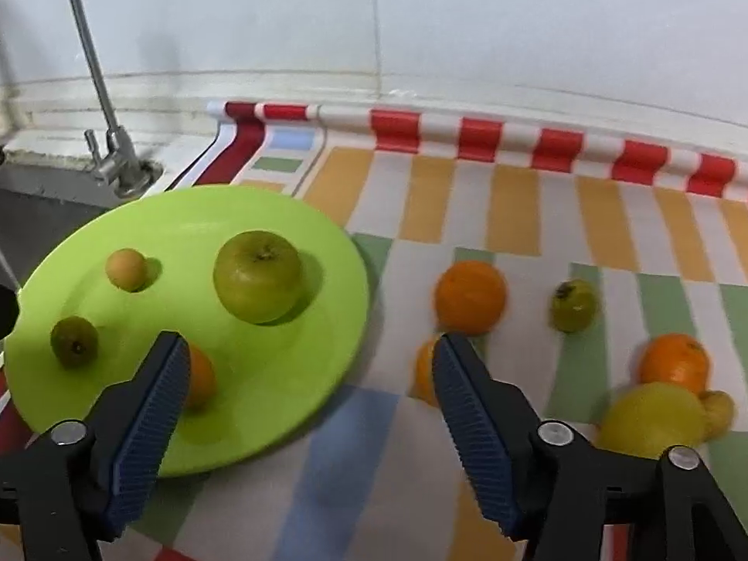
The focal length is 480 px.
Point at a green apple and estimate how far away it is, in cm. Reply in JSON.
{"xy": [258, 275], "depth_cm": 23.6}
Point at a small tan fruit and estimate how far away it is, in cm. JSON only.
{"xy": [127, 270], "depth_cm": 27.7}
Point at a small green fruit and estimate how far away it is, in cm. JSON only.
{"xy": [75, 341], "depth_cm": 22.8}
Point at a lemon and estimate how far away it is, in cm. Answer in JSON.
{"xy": [653, 419], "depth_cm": 14.1}
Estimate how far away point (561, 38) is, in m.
0.312
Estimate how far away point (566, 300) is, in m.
0.225
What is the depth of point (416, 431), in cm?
20.1
